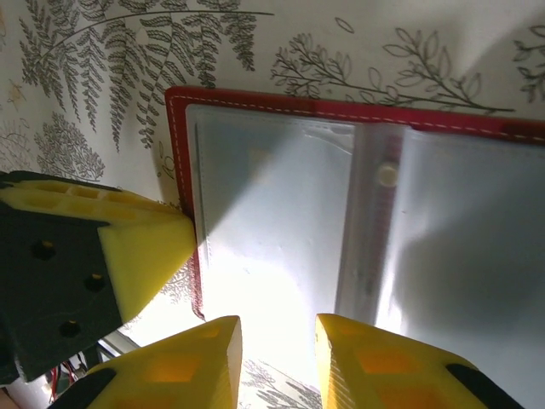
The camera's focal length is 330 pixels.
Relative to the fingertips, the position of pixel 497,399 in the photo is lower.
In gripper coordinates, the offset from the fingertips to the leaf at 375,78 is 2.4 centimeters to the right, 6.5 centimeters up and 1.7 centimeters forward.
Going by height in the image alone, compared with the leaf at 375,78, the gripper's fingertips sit lower.
